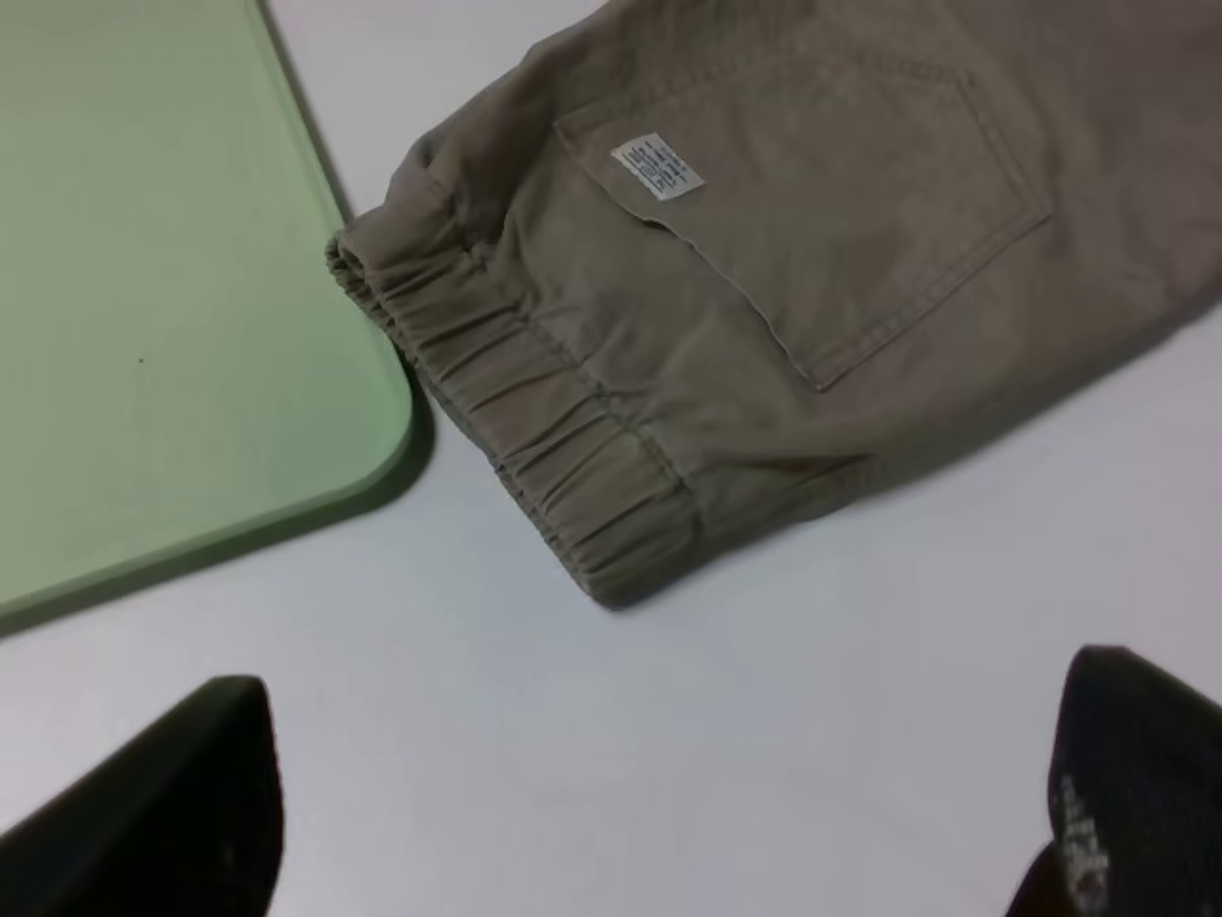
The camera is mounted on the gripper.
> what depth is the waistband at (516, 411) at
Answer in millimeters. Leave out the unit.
383
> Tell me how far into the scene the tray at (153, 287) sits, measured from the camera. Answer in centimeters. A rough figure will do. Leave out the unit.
44
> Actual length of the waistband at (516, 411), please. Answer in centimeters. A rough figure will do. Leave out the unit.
16
